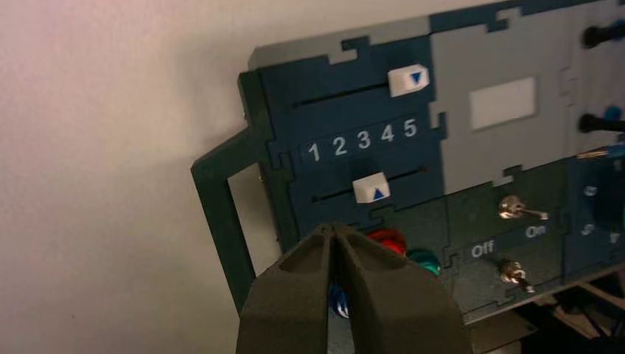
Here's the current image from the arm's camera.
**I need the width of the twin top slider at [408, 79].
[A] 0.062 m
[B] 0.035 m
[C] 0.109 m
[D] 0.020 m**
D

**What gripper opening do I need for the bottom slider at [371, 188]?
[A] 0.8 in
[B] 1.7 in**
A

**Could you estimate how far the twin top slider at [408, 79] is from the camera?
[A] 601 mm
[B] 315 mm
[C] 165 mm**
C

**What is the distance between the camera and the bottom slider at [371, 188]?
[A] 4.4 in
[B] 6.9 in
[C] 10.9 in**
B

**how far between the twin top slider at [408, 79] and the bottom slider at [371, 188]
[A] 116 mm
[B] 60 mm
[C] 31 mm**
B

